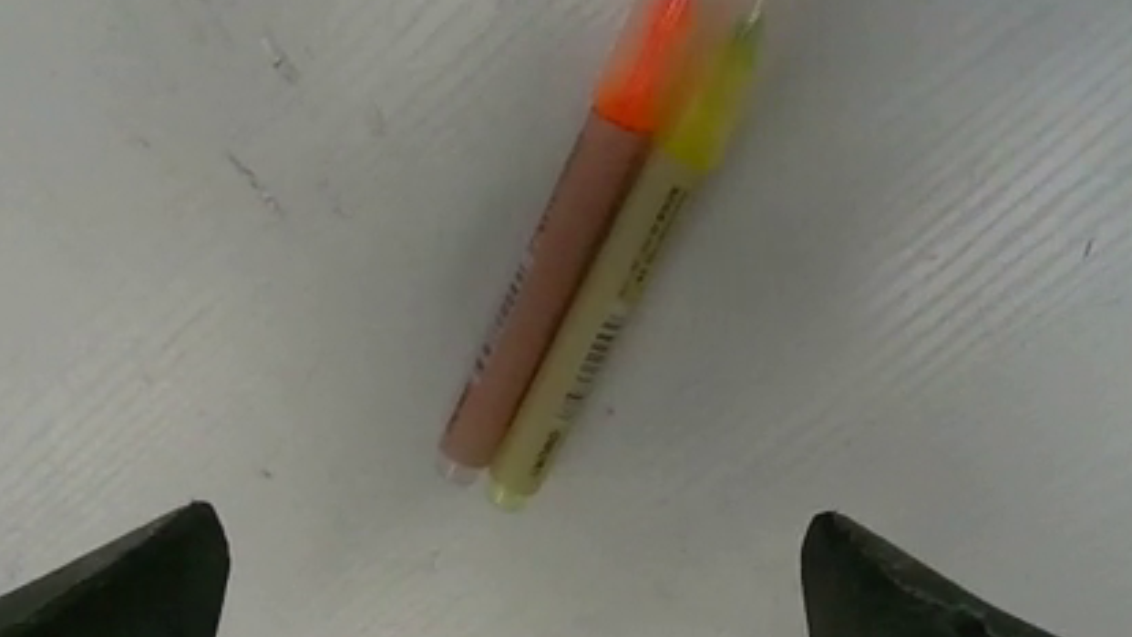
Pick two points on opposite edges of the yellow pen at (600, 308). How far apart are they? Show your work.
Real size ~ 10.7 cm
Endpoints: (496, 500), (762, 13)
Size in the image = sqrt((762 - 496)**2 + (500 - 13)**2) = 555 px
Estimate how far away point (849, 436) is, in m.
0.21
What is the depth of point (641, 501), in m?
0.23
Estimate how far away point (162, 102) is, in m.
0.20
